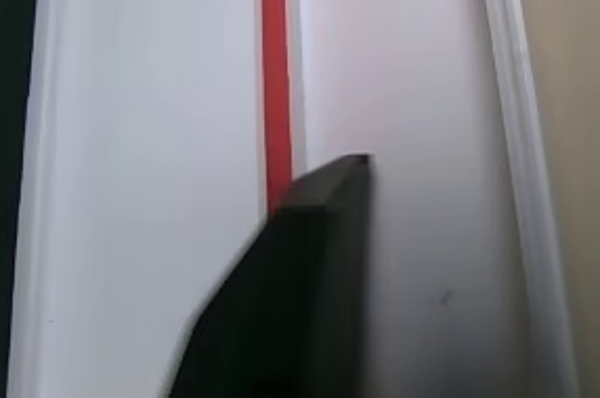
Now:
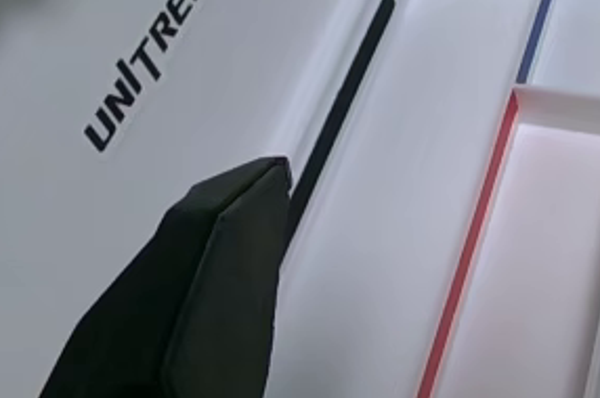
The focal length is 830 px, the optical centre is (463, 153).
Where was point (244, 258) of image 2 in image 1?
on the gripper
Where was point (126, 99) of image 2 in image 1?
out of view
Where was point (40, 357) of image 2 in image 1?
out of view
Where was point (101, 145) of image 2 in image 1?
out of view
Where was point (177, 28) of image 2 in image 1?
out of view
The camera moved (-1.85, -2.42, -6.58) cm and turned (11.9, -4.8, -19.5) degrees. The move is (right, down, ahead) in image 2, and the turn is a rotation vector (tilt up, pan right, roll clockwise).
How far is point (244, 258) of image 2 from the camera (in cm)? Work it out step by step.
In image 1: it moves with the camera, so can't triangulate
Depth ≈ 10.4 cm
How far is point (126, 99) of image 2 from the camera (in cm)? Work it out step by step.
In image 1: out of view, so can't triangulate
Depth ≈ 18.2 cm
